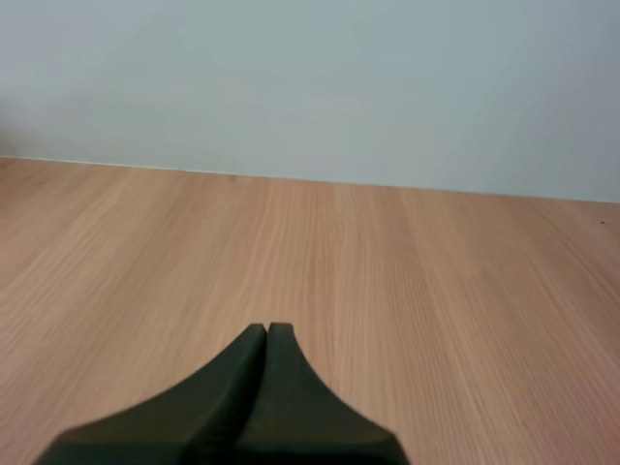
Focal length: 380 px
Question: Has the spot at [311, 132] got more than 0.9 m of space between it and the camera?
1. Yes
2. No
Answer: 2. No

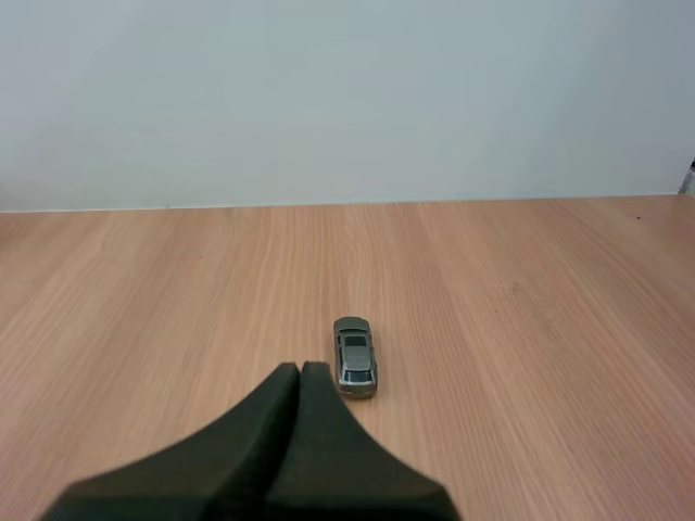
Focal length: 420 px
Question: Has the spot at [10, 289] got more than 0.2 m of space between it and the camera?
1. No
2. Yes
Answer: 2. Yes

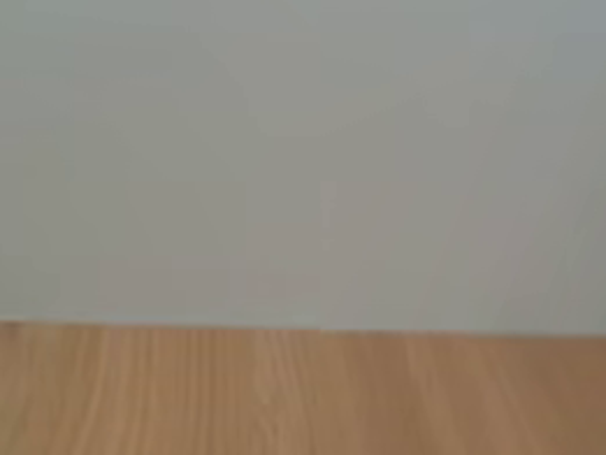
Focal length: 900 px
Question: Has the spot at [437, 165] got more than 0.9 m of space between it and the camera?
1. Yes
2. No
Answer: 2. No

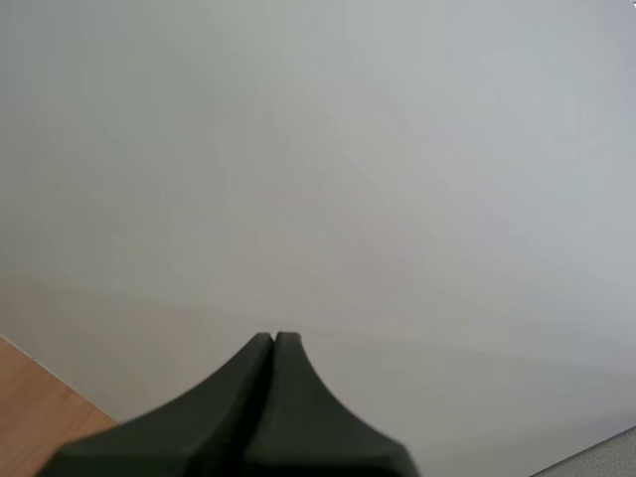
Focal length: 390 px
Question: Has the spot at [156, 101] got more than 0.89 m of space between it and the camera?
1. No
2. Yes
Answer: 1. No

